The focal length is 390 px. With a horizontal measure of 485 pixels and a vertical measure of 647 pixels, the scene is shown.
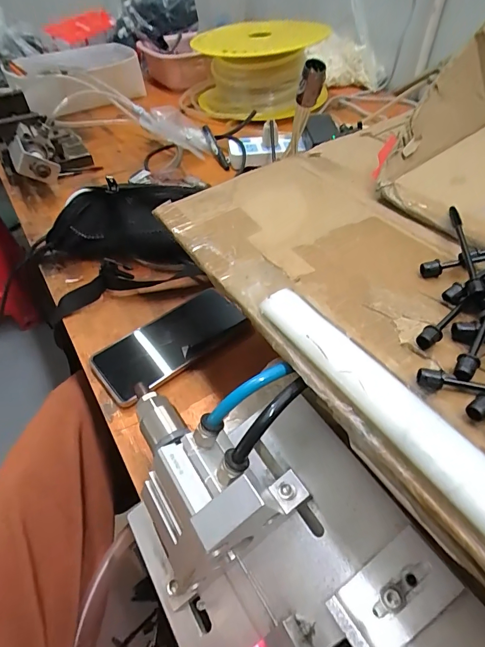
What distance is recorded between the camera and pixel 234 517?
0.199 m

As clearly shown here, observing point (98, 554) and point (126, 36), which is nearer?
point (98, 554)

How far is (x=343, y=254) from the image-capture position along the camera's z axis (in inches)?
11.57

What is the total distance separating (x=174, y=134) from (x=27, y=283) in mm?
931

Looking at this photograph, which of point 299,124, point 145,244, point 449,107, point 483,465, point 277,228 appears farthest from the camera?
point 145,244

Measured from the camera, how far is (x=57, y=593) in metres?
0.375

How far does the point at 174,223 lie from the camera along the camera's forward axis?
349 mm

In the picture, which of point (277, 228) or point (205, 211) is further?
point (205, 211)

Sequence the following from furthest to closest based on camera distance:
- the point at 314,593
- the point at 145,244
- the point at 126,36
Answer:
the point at 126,36
the point at 145,244
the point at 314,593

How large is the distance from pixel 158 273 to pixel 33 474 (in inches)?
10.72

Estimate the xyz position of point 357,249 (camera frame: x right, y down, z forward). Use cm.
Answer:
(8.8, -5.7, 29.7)

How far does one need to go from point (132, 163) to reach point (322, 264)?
0.665 meters

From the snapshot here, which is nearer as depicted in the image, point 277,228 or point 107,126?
point 277,228

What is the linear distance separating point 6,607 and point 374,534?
0.362m

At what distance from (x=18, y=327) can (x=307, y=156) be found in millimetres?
1421

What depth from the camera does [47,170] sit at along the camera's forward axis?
63.0 centimetres

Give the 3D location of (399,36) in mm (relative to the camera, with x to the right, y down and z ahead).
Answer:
(356, -650, 873)

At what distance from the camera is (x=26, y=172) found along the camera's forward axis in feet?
2.026

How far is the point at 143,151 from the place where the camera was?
2.582 feet

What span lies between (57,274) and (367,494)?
1.513 feet

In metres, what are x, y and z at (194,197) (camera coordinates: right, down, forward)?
(-0.047, -0.124, 0.379)

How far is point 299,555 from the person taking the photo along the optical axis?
241mm

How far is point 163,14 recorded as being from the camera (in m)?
1.049
